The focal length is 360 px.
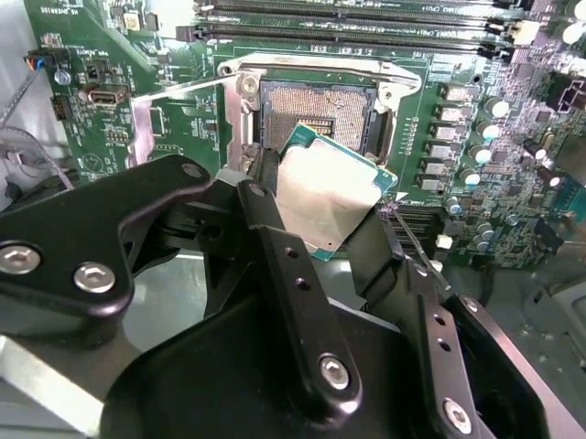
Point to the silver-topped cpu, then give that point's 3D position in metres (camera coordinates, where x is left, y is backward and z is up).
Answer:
[330,196], at (-0.016, -0.147, 0.009)

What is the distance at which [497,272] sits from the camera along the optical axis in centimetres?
24.9

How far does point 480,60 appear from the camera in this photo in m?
0.175

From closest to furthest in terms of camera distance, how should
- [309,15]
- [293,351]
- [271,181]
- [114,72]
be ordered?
[293,351], [271,181], [309,15], [114,72]

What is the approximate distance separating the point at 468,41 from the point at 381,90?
0.044 metres

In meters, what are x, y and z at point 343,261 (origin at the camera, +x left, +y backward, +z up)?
(-0.036, -0.253, -0.031)

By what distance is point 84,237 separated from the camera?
6.7 centimetres

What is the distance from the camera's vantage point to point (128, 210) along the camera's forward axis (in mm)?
79

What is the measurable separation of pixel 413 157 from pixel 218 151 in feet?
0.366

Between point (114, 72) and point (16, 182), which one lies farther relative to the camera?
point (16, 182)

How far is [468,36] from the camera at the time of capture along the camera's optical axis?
0.168m

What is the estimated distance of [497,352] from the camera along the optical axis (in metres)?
0.096

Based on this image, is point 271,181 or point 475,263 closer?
point 271,181

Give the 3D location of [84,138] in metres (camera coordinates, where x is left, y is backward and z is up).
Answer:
(0.121, -0.210, 0.046)

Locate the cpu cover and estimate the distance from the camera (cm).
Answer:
(141, 133), 14.4 cm

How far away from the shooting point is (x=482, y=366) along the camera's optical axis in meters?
0.099

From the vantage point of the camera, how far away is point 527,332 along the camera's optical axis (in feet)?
0.675

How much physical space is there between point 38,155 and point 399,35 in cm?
23.1

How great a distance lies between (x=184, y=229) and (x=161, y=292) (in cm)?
13.6
